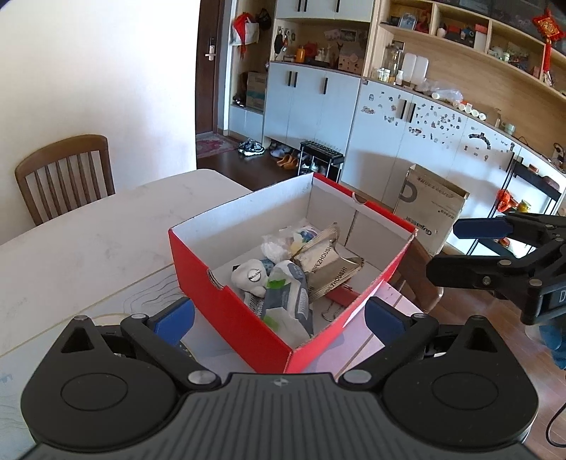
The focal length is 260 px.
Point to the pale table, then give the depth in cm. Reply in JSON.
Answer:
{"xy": [88, 248], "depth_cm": 37.9}

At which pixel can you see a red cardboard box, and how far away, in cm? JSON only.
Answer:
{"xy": [226, 311], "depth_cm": 25.4}

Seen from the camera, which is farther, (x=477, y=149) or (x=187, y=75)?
(x=477, y=149)

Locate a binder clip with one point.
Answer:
(331, 311)

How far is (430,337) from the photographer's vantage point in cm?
7.4

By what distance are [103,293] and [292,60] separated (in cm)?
249.3

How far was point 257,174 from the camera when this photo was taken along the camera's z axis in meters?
2.288

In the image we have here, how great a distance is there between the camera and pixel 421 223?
1554 millimetres

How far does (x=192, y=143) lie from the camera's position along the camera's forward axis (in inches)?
49.60

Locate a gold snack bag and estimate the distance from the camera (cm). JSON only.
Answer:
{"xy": [325, 264], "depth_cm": 32.7}

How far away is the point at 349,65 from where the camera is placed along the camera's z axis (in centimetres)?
173.5

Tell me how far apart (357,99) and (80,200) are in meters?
1.846

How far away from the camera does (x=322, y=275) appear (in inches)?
12.83

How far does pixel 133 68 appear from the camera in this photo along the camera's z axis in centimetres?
80.7

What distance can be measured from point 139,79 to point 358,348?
119.7 cm

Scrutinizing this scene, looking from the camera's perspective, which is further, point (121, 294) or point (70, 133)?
point (70, 133)

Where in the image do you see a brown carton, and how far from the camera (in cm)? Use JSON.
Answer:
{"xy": [428, 209], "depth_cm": 148.5}

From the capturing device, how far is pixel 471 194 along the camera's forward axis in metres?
1.360

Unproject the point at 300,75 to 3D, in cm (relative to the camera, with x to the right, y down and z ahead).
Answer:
(17.1, -135.2, 194.7)

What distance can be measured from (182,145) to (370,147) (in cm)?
130.8

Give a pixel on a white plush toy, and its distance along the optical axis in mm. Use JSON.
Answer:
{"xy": [248, 276], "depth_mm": 329}

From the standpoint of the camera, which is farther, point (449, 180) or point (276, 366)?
point (449, 180)

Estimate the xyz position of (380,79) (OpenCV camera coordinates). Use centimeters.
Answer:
(72.6, -111.9, 156.9)
